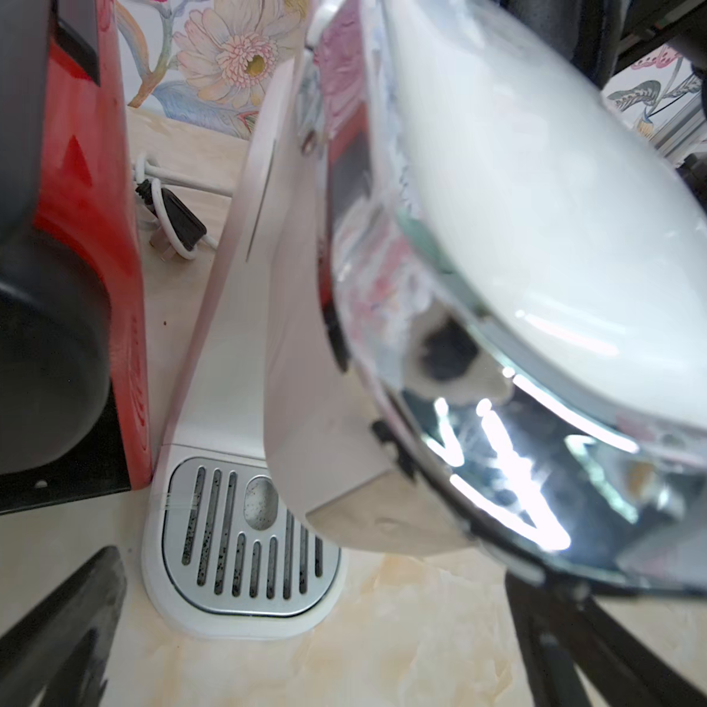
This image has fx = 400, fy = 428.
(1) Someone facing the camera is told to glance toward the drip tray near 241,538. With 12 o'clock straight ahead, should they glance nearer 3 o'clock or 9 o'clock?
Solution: 3 o'clock
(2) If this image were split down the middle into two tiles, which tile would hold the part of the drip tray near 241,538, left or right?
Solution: left
